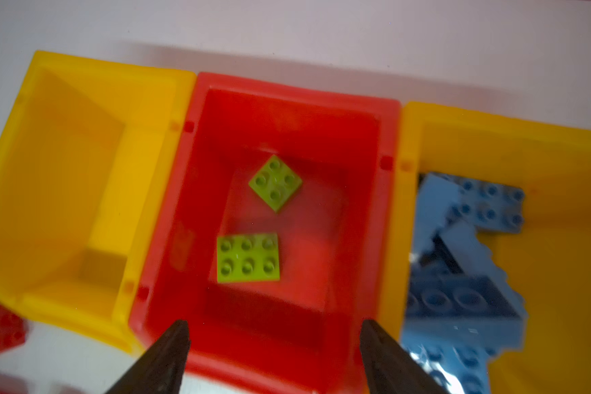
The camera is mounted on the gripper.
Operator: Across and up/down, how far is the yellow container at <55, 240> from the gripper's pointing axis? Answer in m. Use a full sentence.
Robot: The sideways and vertical offset from the gripper's axis to the yellow container at <55, 240> is 0.177 metres left and 0.025 metres down.
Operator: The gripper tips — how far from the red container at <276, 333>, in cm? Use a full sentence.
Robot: The distance separating the red container at <276, 333> from the fingertips is 9.8 centimetres.
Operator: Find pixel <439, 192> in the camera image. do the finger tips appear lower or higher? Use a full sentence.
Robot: In the camera image, the finger tips appear lower than pixel <439, 192>.
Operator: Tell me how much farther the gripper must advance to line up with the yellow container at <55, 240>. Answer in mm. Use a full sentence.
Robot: The fingertips would draw even with the yellow container at <55, 240> after a forward move of 95 millimetres.
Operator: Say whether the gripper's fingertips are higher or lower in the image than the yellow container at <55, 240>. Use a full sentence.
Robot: The gripper's fingertips are lower in the image.
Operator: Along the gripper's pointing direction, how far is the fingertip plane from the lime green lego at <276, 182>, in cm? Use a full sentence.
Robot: The forward distance from the fingertips along the tool axis to the lime green lego at <276, 182> is 10.7 centimetres.
